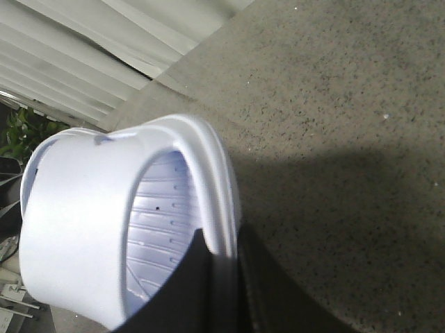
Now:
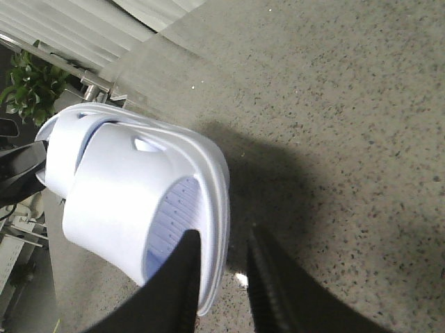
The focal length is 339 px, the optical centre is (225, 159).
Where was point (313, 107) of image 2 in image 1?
[322, 101]
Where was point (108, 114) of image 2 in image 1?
moved
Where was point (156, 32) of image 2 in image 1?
[152, 79]
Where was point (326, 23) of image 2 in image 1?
[322, 33]
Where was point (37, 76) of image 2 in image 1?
[33, 134]
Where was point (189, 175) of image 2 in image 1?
moved
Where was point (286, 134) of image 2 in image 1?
[299, 130]
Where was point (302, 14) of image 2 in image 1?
[298, 31]
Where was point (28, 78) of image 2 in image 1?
[24, 136]
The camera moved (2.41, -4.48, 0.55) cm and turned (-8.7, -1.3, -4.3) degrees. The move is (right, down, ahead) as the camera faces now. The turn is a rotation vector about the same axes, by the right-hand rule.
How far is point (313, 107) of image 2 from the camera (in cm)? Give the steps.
In image 1: (322, 101)
Lens distortion: small
Corrected for the turn = (322, 101) rotated by (8.7, 1.3, 4.3) degrees = (340, 54)
Shift in y = 54 - 107 = -53 px
Pixels from centre = 54 - 159 = -105 px
Depth = (focal length * move down - pixels from centre * move ahead) / shift = (339 * (-4.48) - (-105) * 0.55) / (-53) = (-1518.72 - (-57.75)) / (-53) = -1460.97 / (-53) = 27.6 cm
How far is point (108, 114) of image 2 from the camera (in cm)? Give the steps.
In image 1: it moved, so can't triangulate
Depth by eye ~ 28.8 cm
